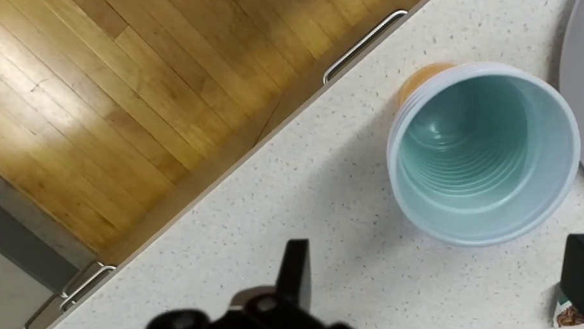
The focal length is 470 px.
the cup aperture needed - 9.0 cm
range to the cup - 32.4 cm
